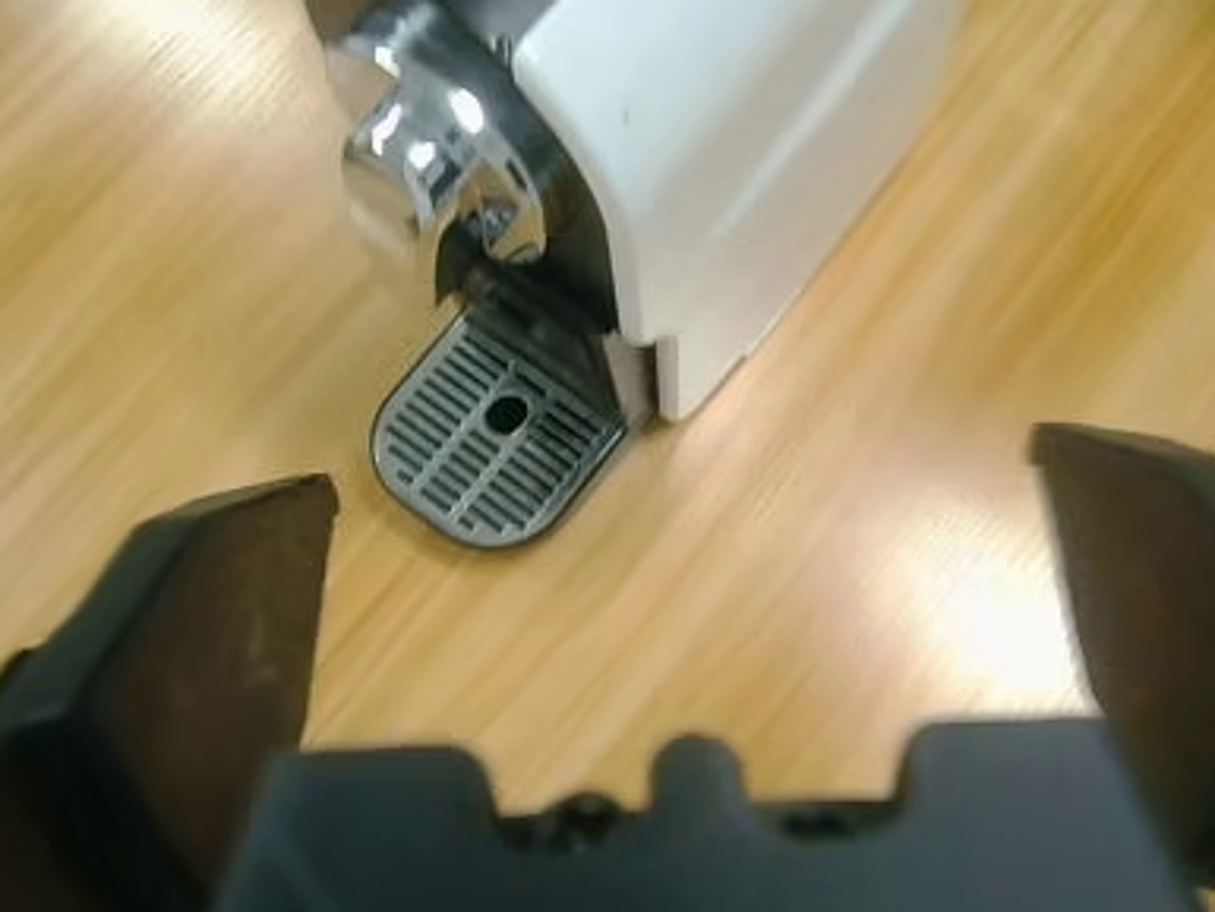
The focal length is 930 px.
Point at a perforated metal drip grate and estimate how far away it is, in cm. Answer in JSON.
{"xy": [487, 440], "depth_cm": 36.5}
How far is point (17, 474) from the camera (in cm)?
38.5
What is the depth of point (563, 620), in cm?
37.6
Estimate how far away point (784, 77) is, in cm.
24.2
